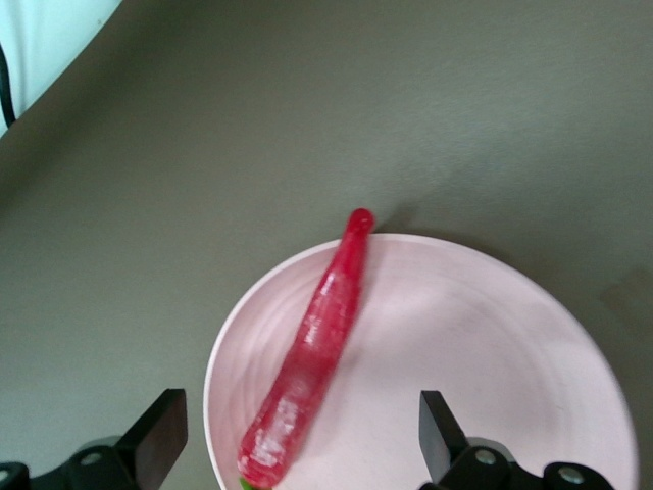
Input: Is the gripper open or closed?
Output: It's open.
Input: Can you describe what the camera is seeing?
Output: A long red chili pepper rests on a round, pale pink plate, with its tip sticking out past the rim. The plate sits on a plain grey-green surface, and two black gripper fingers reach in from the bottom. At the top left corner there is a pale bluish area with a bit of something dark and thin.
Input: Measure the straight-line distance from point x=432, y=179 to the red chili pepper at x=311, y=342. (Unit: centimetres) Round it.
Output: 10
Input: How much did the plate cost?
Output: Can't tell from the photo.
